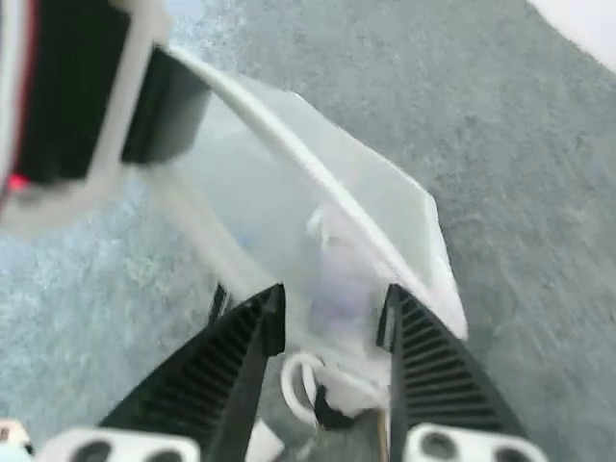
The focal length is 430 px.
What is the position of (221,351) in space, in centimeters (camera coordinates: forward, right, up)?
(10.3, -2.2, -2.8)

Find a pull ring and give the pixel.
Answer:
(295, 383)

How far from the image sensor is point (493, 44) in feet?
1.129

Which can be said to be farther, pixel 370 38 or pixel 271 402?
pixel 370 38

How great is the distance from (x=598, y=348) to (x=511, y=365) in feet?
0.185

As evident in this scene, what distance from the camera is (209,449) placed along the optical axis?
76 millimetres

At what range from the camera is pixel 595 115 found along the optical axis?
0.322 meters

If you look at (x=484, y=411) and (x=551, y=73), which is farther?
(x=551, y=73)

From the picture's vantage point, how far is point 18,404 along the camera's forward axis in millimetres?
242

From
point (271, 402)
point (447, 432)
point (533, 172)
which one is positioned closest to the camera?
point (447, 432)

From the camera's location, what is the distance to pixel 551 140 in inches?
12.33

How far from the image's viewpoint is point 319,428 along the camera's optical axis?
0.244 meters

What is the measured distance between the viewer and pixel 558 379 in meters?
0.258

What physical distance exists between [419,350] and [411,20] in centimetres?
32.0

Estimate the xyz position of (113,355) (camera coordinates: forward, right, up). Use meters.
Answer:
(0.253, -0.118, -0.072)

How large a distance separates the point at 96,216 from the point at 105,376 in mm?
100

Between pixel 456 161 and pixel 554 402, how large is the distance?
6.40 inches

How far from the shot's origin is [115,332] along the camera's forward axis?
0.844 feet
